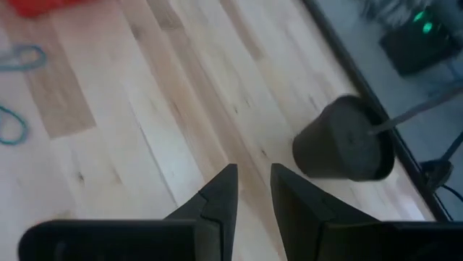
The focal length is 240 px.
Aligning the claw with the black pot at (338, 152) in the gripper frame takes 12.0 centimeters to the right and 7.0 centimeters down.
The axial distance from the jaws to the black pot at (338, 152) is 16.8 centimeters.
